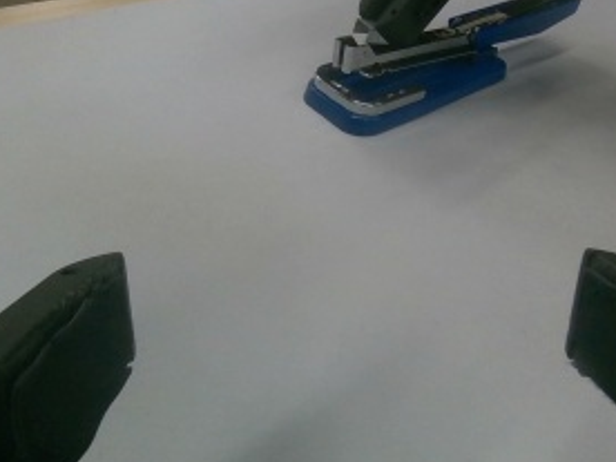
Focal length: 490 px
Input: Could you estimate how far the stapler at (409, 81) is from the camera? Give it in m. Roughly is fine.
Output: Roughly 0.28 m
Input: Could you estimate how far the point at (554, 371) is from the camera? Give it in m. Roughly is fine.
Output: Roughly 0.17 m
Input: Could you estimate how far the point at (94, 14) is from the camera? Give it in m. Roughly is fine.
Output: Roughly 0.35 m
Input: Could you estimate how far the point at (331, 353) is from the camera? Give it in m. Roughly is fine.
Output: Roughly 0.17 m
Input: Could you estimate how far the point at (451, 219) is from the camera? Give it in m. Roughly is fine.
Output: Roughly 0.22 m
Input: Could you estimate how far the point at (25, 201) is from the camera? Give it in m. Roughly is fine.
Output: Roughly 0.21 m
